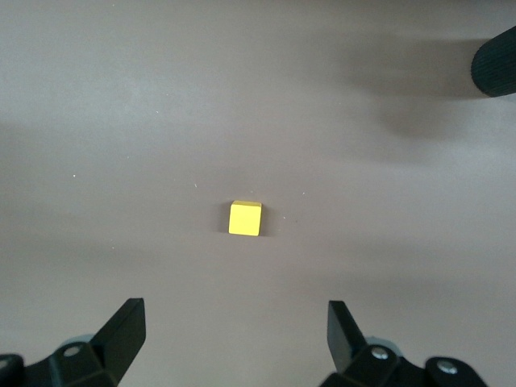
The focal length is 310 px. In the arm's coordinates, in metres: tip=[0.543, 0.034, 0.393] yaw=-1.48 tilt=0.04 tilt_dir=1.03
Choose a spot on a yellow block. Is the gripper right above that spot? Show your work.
Yellow block: at (246, 213)
Going straight down, the gripper lands at: (258, 212)
Offset right in the image ≈ -0.020 m
Offset up in the image ≈ -0.001 m
Image right, in the arm's axes = (cos(yaw), sin(yaw)) = (cos(-1.48), sin(-1.48)) = (0.091, -0.996)
Image up, in the arm's axes = (-sin(yaw), cos(yaw)) = (0.996, 0.091)
Move = offset right × image right + offset up × image up = -0.020 × (0.091, -0.996) + (-0.001) × (0.996, 0.091) = (-0.003, 0.020) m
Goal = tip + move = (0.543, 0.034) + (-0.003, 0.020) = (0.540, 0.054) m
Length of the move = √((-0.003)² + 0.020²) = 0.02022 m
Lined up (within 0.02 m)? 0.02022 ≥ 0.02, so no
